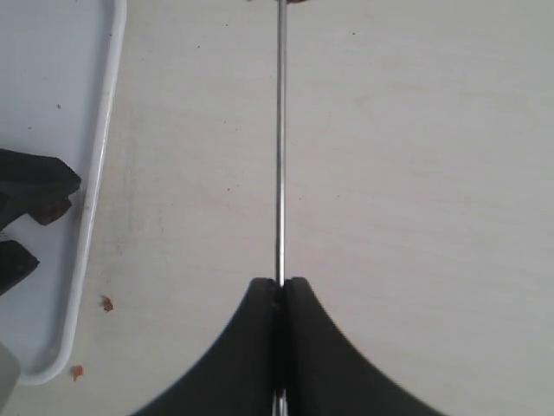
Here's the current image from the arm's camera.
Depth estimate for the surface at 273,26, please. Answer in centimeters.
24.0
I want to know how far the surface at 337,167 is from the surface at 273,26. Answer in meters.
0.087
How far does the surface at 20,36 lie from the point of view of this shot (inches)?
10.8
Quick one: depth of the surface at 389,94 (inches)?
8.9
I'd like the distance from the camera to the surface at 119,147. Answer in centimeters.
26.1
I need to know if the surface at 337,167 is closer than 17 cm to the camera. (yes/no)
No
